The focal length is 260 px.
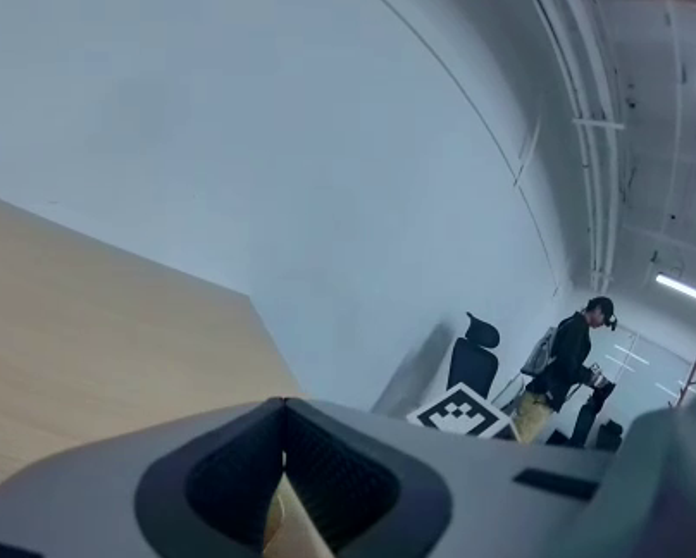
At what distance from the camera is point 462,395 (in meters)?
0.232

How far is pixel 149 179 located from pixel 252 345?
0.578 meters

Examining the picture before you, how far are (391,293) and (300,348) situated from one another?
52.3 centimetres

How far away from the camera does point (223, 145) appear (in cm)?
67.9

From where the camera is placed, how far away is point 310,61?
2.416 ft

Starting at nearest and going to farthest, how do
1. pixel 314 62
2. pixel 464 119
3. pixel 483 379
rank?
1. pixel 314 62
2. pixel 464 119
3. pixel 483 379

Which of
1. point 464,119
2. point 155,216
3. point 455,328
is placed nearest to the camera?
point 155,216

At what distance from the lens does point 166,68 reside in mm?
499

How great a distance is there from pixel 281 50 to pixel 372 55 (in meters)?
0.388

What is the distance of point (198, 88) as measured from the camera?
1.895ft

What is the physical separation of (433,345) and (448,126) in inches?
50.79

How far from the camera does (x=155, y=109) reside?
0.528 m

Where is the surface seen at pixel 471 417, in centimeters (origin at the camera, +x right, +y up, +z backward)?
(10.9, -11.6, -20.9)

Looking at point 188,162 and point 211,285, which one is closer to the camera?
point 188,162

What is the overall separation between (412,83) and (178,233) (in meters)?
1.138

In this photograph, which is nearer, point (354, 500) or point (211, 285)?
point (354, 500)

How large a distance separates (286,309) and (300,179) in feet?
1.642

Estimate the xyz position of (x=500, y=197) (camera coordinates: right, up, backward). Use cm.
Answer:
(101.4, 51.4, -163.2)

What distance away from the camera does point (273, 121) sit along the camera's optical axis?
74.1 centimetres

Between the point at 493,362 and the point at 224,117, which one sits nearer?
the point at 224,117

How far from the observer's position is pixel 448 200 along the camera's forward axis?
52.73 inches

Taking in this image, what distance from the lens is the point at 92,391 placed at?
0.678ft

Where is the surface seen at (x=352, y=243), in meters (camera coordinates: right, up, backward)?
(0.020, 0.145, -1.080)
